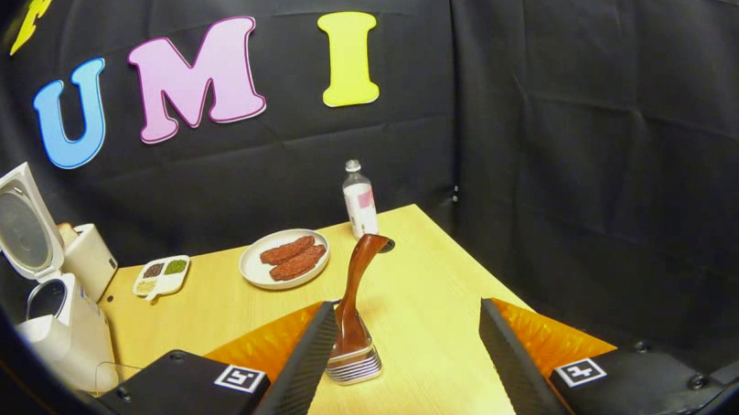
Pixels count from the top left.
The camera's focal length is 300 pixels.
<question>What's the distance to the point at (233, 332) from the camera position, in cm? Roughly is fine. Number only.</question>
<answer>44</answer>
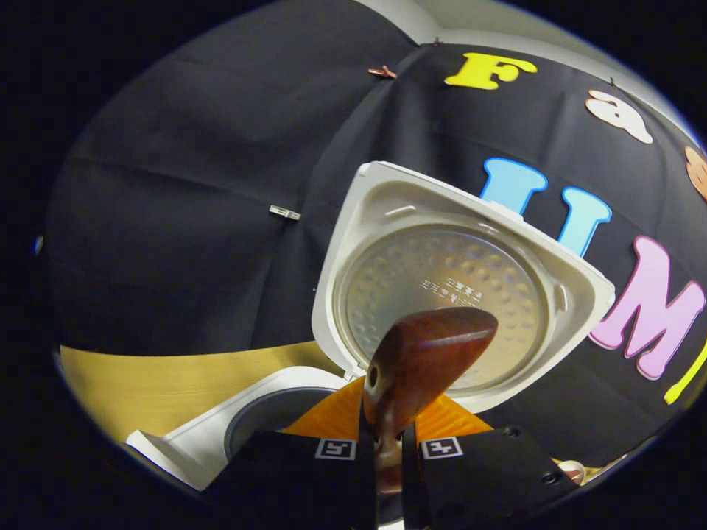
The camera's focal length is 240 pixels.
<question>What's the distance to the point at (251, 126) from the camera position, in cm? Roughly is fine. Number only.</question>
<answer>71</answer>
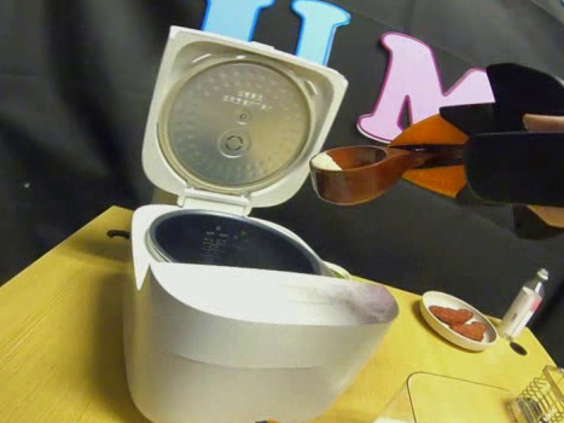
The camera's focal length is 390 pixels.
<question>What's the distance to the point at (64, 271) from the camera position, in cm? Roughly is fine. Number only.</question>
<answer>53</answer>
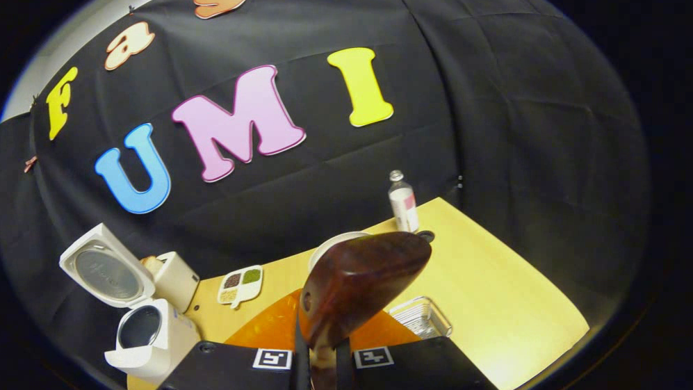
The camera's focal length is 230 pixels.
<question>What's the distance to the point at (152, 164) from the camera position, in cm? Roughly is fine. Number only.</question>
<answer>52</answer>
